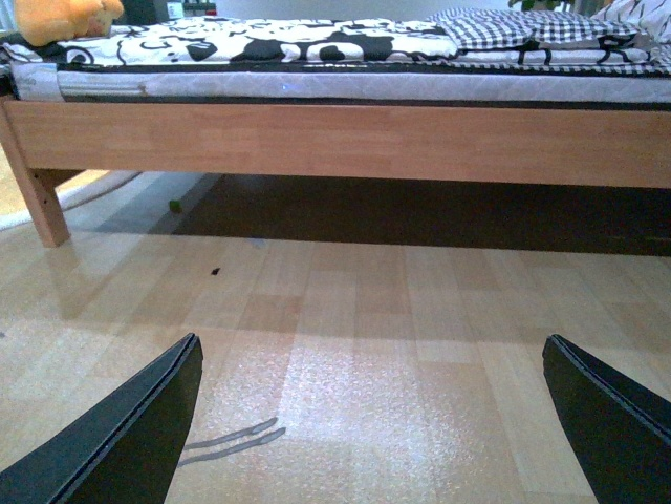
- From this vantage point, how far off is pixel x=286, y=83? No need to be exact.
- 95 cm
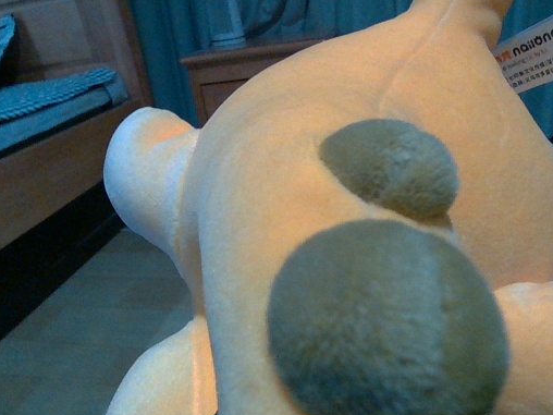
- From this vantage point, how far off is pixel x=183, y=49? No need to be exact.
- 139 cm
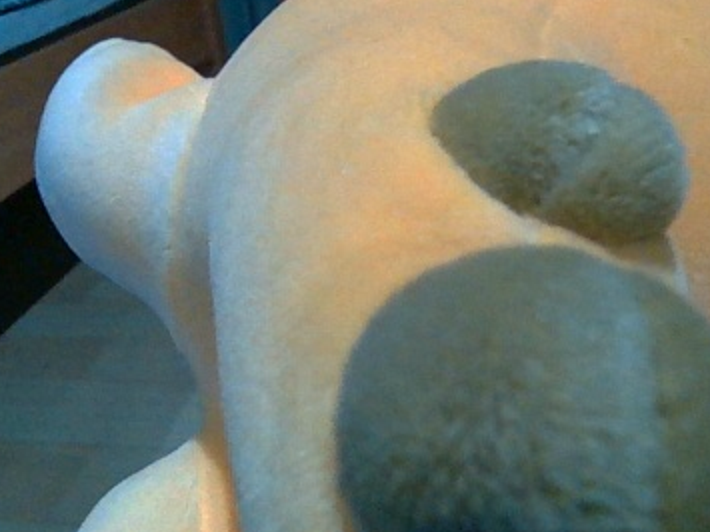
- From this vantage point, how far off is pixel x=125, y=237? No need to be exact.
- 13 cm
